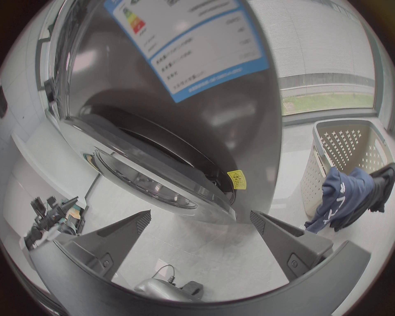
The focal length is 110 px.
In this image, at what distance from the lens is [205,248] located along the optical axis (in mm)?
465

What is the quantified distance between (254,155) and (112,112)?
0.516ft

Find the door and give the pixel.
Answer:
(158,179)

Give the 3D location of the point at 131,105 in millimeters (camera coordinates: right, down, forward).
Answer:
(-59, -47, 81)

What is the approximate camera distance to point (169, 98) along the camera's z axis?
7.2cm

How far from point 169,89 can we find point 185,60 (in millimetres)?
23

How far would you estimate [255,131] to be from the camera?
3.01 inches

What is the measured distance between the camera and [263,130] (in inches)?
2.92

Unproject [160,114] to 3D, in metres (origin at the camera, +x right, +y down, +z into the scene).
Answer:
(-0.033, -0.038, 0.086)

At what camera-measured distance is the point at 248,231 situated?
1.419 feet

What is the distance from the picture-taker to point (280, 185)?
1.626ft

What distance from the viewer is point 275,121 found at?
0.213 feet

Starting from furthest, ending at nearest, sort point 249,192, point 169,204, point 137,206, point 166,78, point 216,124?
point 137,206 > point 169,204 > point 249,192 > point 216,124 > point 166,78

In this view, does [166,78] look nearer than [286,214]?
Yes

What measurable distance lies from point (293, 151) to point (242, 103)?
2.566 feet

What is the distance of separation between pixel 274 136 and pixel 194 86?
72 millimetres

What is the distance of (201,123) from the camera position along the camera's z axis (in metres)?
0.084

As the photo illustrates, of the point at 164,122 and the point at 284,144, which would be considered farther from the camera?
the point at 284,144
